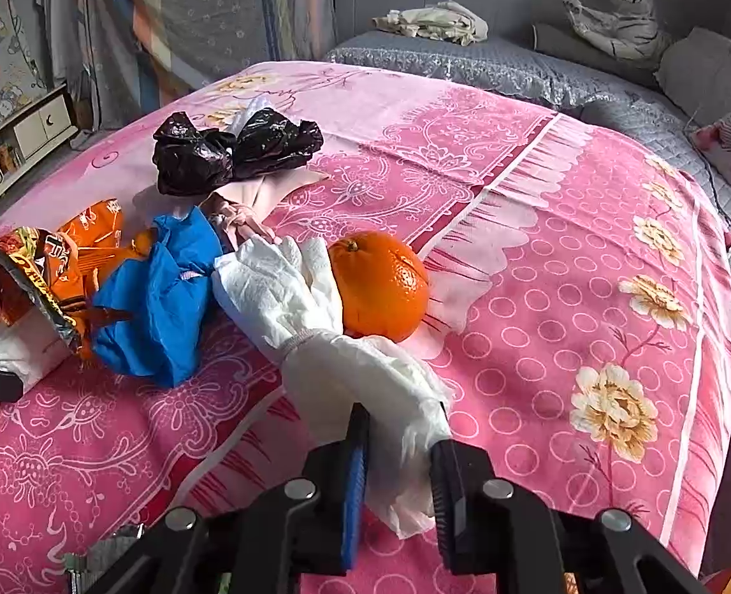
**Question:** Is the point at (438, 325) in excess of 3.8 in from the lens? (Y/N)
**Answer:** Y

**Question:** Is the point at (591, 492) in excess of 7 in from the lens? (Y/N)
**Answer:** N

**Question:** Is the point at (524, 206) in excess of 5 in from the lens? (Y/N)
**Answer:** Y

